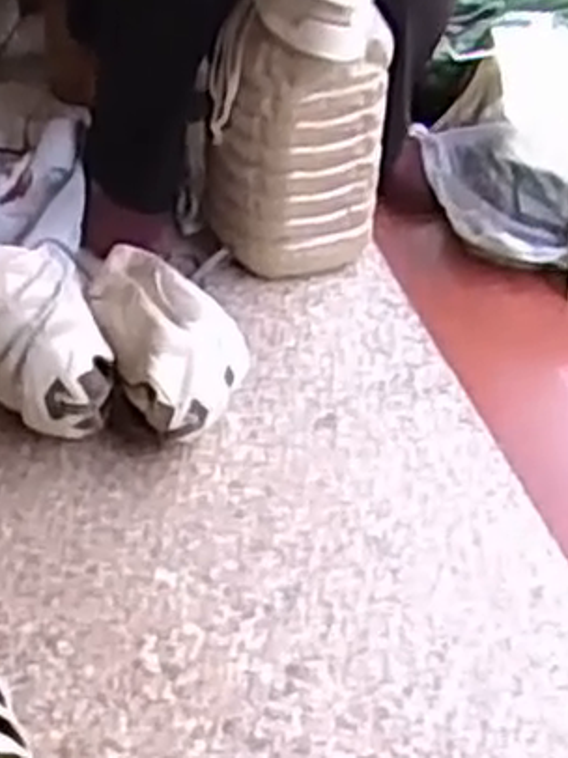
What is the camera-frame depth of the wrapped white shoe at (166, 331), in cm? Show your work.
Opposite edges: (118, 244), (192, 435)
True size parallel to the image plane ≈ 20.9 cm
Apparent size = sqrt((192 - 118)^2 + (435 - 244)^2) = 205 px
Focal length ≈ 1280 px
Depth = focal length * true size / apparent size = 1280 * 20.9 / 205 = 130.5 cm
